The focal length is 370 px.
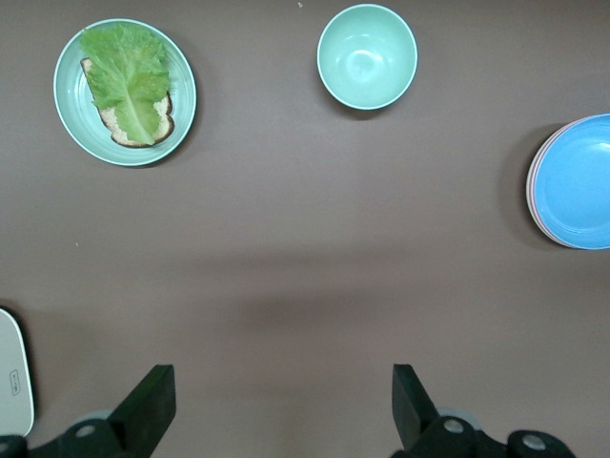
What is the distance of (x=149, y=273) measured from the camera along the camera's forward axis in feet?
1.903

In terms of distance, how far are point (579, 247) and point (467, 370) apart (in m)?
0.261

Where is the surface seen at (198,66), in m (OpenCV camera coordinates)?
(-0.160, -0.244, 0.536)

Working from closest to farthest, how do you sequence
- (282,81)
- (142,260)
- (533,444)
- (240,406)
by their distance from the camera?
1. (533,444)
2. (282,81)
3. (142,260)
4. (240,406)

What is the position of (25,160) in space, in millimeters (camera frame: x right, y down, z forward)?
(-426, -109, 552)

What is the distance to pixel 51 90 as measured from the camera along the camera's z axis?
1.764ft

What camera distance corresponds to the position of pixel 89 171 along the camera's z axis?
0.555m

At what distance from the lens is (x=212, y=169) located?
558 mm

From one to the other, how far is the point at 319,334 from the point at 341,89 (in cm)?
37.7

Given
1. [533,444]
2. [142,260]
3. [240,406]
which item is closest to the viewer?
[533,444]

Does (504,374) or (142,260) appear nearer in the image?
(142,260)

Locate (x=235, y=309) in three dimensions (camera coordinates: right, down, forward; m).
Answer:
(-0.115, 0.122, 0.590)

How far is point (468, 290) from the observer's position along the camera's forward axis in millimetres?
593

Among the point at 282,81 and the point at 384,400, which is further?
the point at 384,400

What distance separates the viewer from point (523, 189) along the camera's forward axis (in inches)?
22.50

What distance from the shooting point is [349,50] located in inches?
20.35

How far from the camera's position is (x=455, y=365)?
612 mm

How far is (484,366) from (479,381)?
0.026 meters

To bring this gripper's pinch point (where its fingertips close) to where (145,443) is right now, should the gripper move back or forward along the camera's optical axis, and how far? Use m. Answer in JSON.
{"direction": "back", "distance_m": 0.041}

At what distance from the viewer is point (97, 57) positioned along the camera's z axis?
50.5 centimetres

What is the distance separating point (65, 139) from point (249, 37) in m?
0.313

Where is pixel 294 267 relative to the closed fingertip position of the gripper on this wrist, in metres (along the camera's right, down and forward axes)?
(-0.012, -0.008, 0.417)

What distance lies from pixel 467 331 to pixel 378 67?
43.7 cm

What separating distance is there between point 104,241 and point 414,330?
0.512 meters

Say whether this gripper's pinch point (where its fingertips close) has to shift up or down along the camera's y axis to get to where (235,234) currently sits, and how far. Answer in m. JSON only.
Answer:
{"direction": "up", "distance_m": 0.061}

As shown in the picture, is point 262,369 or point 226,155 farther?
point 262,369

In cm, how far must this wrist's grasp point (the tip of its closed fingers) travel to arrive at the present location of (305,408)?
51.0
